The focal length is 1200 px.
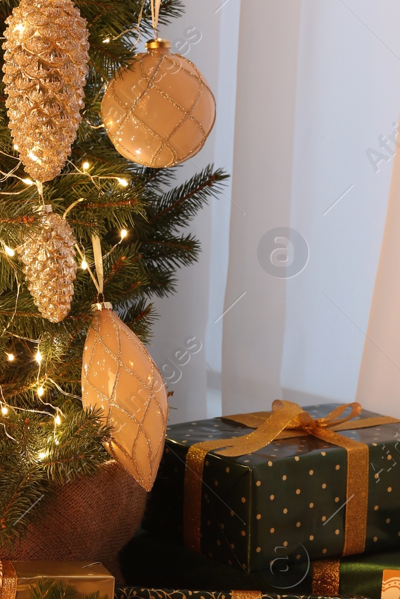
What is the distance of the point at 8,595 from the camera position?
1.12 m

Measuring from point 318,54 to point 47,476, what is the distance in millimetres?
950

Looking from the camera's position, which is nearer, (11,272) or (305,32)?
(11,272)

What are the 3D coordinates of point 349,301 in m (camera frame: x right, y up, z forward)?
(0.24, 0.00, 1.92)

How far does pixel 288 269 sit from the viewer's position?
6.34 feet

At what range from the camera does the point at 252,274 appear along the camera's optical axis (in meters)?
1.96

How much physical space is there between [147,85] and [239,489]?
500 mm

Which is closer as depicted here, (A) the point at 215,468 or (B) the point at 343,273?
(A) the point at 215,468

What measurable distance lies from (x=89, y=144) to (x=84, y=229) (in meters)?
0.10

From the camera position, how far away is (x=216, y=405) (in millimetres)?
2142

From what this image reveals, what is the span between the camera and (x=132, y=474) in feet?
3.91

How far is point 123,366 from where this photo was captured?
112 centimetres

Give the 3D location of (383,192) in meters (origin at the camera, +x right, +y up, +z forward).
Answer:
(0.28, 0.16, 1.87)

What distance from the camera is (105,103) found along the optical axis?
1110mm

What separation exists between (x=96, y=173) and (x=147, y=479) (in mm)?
328

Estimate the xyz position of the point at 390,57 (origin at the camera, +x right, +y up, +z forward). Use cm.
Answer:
(28, 36, 184)

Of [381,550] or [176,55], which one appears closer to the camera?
[176,55]

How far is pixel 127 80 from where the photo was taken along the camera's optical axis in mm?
1092

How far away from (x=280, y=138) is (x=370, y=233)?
0.67 feet

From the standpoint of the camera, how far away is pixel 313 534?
4.54 feet

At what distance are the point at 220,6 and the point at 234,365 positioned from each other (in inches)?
23.3

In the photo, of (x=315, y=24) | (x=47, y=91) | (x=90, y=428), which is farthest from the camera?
(x=315, y=24)

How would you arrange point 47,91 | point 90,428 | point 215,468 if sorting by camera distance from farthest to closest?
point 215,468 > point 90,428 > point 47,91
